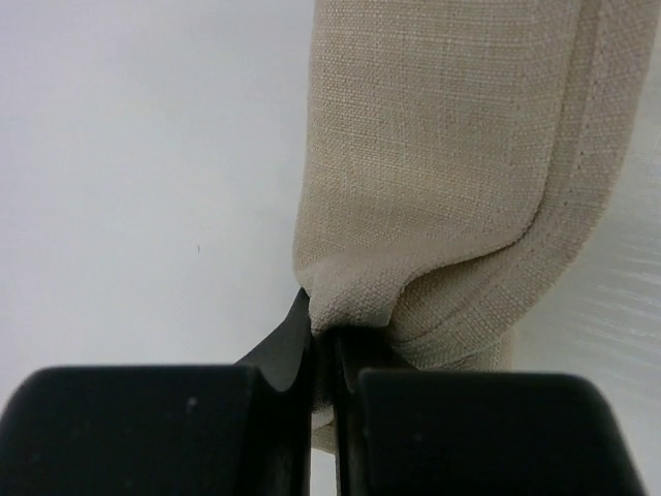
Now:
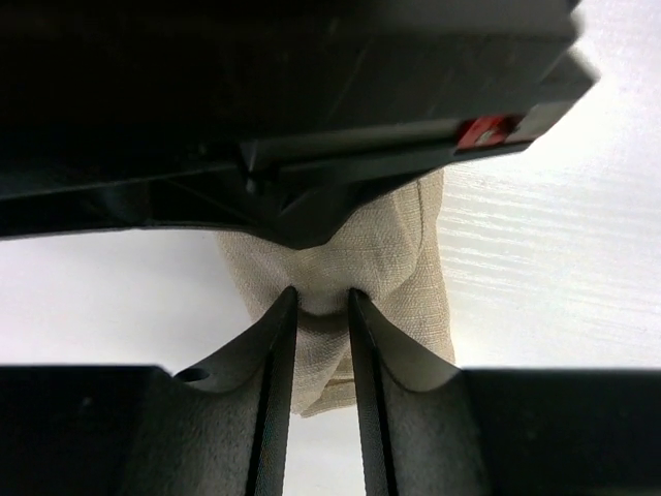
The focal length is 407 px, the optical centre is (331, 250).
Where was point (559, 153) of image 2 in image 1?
out of view
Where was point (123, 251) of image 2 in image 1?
[239, 304]
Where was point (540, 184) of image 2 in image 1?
out of view
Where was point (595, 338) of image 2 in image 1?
out of view
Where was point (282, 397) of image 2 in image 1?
on the gripper
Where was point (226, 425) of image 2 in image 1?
on the gripper
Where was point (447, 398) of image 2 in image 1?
on the gripper
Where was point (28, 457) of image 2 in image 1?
on the gripper
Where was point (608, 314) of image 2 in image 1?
out of view
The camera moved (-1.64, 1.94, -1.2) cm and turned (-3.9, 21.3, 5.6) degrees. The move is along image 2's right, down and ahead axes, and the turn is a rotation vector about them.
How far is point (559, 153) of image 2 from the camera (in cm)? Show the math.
Same point in image 1: out of view, so can't triangulate
Estimated depth ≈ 13.3 cm
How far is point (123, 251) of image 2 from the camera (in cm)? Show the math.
Same point in image 1: (239, 304)
Lens distortion: small
Corrected for the turn = (239, 304) rotated by (3.9, -21.3, -5.6) degrees = (64, 301)
Disparity in x = 64 − 123 = -59 px
Pixels from centre = 64 − 331 = -267 px
Depth = (focal length × move right − pixels from centre × move ahead) / disparity = (407 × (-1.64) − (-267) × (-1.2)) / (-59) = (-667.48 − 320.4) / (-59) = -987.88 / (-59) = 16.7 cm
